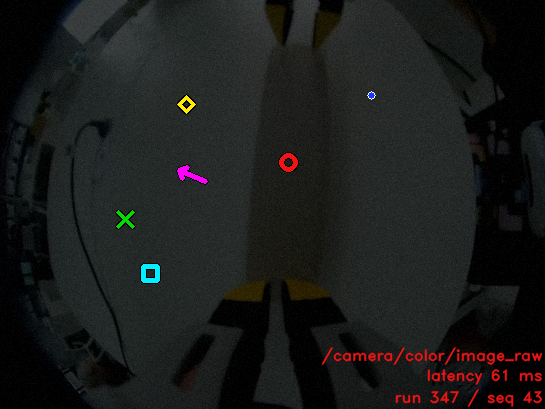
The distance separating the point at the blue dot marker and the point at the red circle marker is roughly 5 inches.
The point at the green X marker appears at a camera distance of 6 inches.
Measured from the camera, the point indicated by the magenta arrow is 6 inches away.
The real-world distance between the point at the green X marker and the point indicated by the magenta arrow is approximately 4 inches.
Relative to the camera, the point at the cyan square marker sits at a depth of 6 inches.
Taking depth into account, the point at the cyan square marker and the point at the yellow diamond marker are 8 inches apart.
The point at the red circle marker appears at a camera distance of 5 inches.
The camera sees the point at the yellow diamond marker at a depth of 7 inches.
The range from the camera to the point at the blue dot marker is 6 inches.
